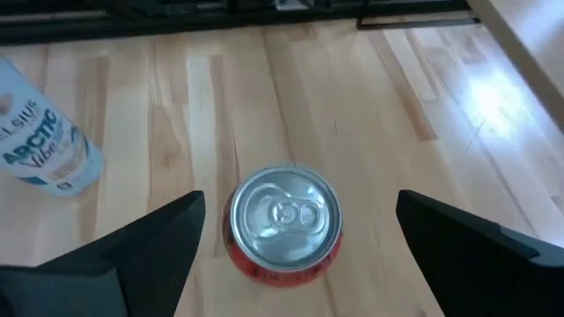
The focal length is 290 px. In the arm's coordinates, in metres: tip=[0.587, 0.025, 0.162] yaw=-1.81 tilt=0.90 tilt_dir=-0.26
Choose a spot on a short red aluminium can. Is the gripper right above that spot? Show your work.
Short red aluminium can: pixel (285, 223)
Spot straight below the gripper: (300, 229)
Gap right in the image ≈ -0.008 m
Gap up in the image ≈ 0.002 m
Image right, in the arm's axes = (cos(yaw), sin(yaw)) = (cos(-1.81), sin(-1.81)) = (-0.237, -0.972)
Image up, in the arm's axes = (-sin(yaw), cos(yaw)) = (0.972, -0.237)
Move = gap right · image right + gap up · image up = -0.008 · (-0.237, -0.972) + 0.002 · (0.972, -0.237) = (0.004, 0.007) m
Target = tip + move = (0.587, 0.025) + (0.004, 0.007) = (0.591, 0.032) m
Distance to move = √(0.004² + 0.007²) = 0.008 m
Lined up (within 0.02 m)? 0.008 < 0.02, so yes
